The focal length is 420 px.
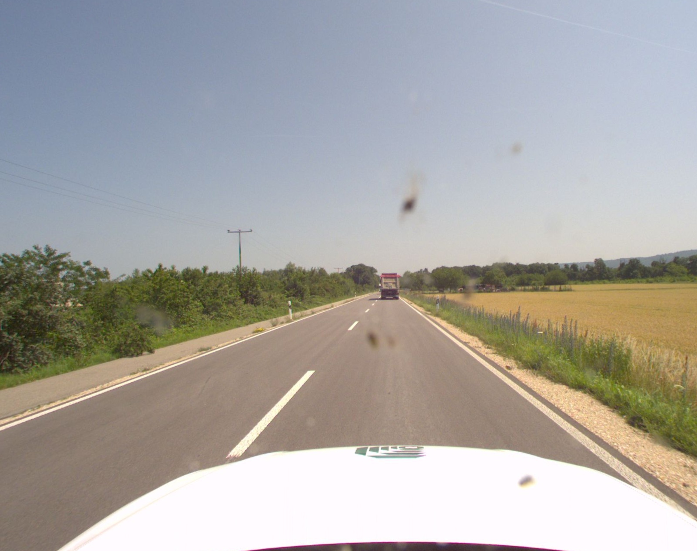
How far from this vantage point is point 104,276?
152ft

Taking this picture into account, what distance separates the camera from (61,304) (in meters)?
11.6

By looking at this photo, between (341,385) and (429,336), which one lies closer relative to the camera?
(341,385)

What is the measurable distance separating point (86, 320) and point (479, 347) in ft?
43.1

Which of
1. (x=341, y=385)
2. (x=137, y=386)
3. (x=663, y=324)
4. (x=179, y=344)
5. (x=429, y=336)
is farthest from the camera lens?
(x=663, y=324)

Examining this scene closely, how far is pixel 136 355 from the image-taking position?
45.5ft

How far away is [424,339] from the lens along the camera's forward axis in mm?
12360

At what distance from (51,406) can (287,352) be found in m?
4.79

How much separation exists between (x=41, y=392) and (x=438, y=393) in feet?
26.2

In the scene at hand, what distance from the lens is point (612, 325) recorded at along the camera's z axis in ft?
63.4

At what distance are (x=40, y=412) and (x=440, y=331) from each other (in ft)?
36.6

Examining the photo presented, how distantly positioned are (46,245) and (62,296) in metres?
40.0

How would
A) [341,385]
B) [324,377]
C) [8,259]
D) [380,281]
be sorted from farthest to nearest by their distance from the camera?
[380,281] → [8,259] → [324,377] → [341,385]

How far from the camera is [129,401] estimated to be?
6.64 meters

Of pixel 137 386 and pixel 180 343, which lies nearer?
pixel 137 386

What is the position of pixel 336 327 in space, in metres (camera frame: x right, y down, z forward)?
(-0.42, 2.11, 17.48)

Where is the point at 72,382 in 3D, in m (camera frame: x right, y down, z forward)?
(-6.11, 2.36, 9.94)

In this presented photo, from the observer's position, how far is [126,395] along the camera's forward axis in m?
7.14

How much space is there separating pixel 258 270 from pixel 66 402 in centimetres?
2873

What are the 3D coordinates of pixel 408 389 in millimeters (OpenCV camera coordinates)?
(940, 1730, 6407)

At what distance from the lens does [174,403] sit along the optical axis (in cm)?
634

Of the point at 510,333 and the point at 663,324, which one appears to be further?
the point at 663,324

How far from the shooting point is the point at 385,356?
9.49 metres
